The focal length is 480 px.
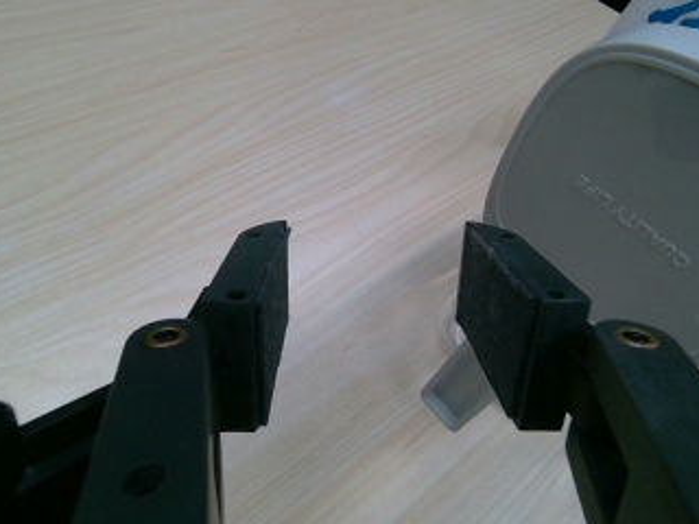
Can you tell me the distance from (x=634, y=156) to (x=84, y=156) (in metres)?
0.290

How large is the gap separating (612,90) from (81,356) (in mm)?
230

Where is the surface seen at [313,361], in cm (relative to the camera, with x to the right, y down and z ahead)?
(-1.8, 4.9, 23.4)

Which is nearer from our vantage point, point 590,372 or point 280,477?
point 590,372

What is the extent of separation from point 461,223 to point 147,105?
22.4cm

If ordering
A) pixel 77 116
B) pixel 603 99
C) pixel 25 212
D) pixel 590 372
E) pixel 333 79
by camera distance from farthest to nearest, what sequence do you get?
pixel 333 79 → pixel 77 116 → pixel 25 212 → pixel 603 99 → pixel 590 372

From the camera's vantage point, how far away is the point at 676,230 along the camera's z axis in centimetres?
11.4

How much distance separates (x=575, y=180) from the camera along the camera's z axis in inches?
4.92

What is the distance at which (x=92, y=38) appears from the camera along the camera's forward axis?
35.2 cm

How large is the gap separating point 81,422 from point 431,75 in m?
0.381

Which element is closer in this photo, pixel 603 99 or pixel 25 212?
pixel 603 99

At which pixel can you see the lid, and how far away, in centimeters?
(665, 188), 11.2 centimeters

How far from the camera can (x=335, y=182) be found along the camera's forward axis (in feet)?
0.999

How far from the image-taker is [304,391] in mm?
225

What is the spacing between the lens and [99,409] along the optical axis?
0.071m

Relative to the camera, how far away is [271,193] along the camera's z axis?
0.291m

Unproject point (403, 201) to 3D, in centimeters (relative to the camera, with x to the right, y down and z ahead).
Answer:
(3.4, -3.8, 30.4)

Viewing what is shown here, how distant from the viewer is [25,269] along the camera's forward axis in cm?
23.8
